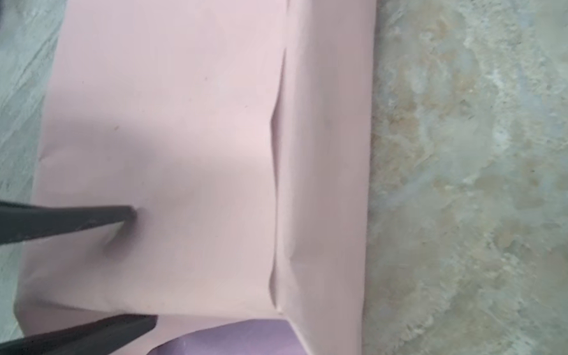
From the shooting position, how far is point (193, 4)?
19.8 centimetres

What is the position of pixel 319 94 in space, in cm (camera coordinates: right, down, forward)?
(1.4, -2.8, 16.4)

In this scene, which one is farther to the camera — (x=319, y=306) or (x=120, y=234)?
(x=120, y=234)

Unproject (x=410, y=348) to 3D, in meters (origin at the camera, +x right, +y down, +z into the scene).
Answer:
(0.055, 0.069, 0.174)

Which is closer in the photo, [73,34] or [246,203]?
[246,203]

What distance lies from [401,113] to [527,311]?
0.106m

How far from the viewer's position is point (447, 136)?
7.66 inches

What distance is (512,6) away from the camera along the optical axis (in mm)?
198

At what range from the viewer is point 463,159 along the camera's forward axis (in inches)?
7.38

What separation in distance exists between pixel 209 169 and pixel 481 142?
0.388 feet

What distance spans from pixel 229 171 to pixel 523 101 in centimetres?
13.1

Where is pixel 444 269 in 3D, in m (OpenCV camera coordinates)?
(0.070, 0.038, 0.176)

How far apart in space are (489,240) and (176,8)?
16.4 centimetres

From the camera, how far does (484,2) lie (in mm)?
207

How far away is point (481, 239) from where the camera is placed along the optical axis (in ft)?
0.564

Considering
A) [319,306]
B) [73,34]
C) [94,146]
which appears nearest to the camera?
[319,306]

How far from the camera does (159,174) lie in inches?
7.06

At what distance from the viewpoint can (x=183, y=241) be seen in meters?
0.162

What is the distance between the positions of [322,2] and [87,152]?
11.8 cm

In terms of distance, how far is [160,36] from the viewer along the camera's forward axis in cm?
20.3

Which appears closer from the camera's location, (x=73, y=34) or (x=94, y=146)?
(x=94, y=146)

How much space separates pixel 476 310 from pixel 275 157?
10.1 centimetres

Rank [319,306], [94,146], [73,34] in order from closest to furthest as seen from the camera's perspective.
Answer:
[319,306]
[94,146]
[73,34]
